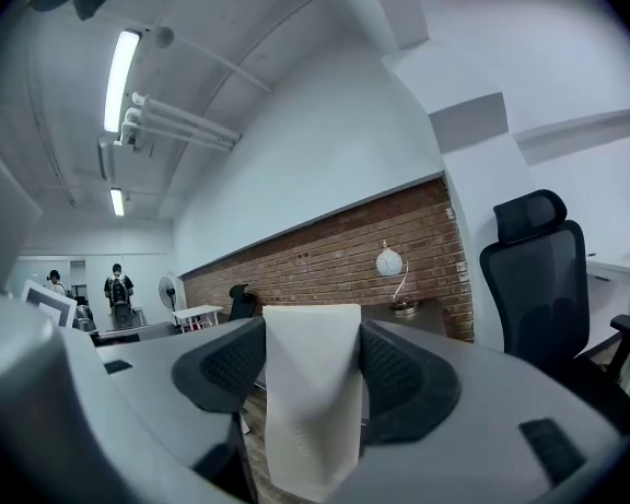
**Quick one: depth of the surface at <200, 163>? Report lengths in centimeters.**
About 226.6 cm.

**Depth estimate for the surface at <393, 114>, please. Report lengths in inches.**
Approximately 29.8 in.

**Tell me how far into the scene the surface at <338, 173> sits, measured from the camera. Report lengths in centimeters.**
Roughly 100.0 cm.

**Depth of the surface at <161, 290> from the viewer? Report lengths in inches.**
Close to 124.8 in.

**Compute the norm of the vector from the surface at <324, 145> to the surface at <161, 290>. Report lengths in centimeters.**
The distance is about 474.3 cm.

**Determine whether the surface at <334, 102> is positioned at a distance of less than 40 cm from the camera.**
No.

